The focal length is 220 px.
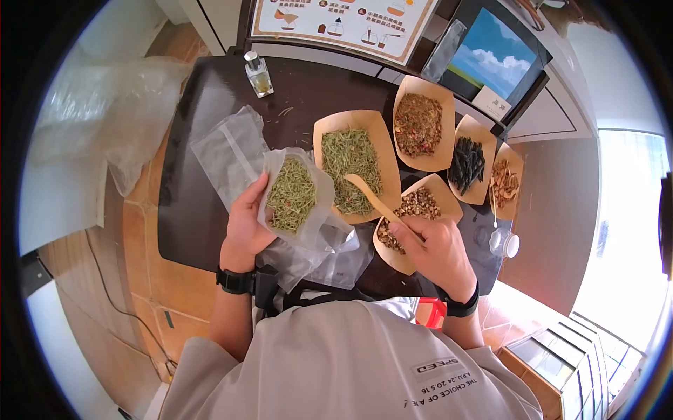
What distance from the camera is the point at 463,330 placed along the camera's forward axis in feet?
0.885

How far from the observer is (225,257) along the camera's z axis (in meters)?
0.285

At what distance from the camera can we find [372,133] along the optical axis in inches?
12.96

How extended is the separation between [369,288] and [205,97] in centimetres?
211.5

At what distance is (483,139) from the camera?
370 mm

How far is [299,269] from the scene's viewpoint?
34.1cm

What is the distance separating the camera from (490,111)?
1.186ft

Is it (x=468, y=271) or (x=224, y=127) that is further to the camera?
(x=224, y=127)

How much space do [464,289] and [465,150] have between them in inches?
10.67

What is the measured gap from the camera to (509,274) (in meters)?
1.306

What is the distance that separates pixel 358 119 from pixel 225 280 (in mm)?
327

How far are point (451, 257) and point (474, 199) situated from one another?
20.4 cm

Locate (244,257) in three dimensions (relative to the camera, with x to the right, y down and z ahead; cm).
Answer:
(-15.1, 4.6, 29.5)

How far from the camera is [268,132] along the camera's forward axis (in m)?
0.303

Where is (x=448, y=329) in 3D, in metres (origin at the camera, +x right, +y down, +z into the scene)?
(0.174, 0.175, 0.306)

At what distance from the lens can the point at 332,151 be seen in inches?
12.54

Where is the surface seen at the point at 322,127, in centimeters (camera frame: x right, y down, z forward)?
(-3.6, -15.0, 30.2)

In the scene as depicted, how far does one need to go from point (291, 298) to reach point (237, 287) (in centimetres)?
11.1

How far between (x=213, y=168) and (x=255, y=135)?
3.46 inches
